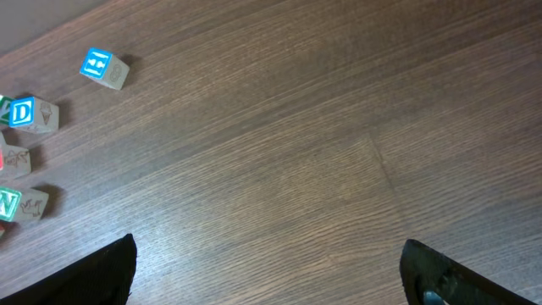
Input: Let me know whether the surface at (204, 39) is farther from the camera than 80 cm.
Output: No.
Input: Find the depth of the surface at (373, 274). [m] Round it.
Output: Around 0.24 m.
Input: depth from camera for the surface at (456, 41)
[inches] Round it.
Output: Around 11 in.
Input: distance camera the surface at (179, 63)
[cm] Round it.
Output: Around 31 cm.
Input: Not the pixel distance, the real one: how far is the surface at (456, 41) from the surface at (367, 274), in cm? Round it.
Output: Around 24 cm.
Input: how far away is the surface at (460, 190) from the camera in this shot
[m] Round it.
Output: Around 0.24 m.
